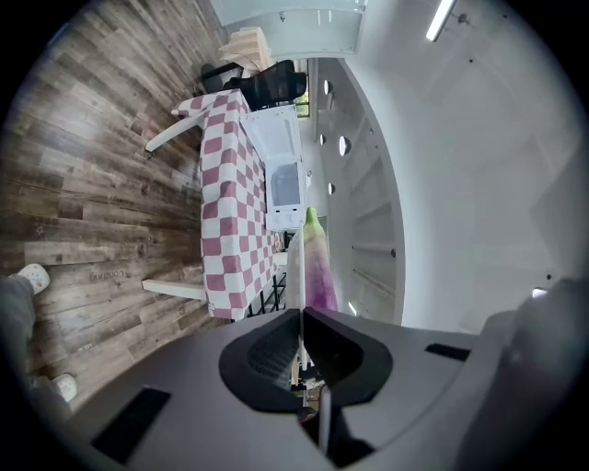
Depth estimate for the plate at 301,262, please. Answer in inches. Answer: It's about 4.9 inches away.
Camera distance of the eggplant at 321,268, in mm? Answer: Approximately 137 millimetres.
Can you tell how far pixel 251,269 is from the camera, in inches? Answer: 23.4 inches.
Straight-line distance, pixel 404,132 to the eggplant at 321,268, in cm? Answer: 264.2 centimetres or so.
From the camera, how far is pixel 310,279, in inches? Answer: It's about 5.2 inches away.
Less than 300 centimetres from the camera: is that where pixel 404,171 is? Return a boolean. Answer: True
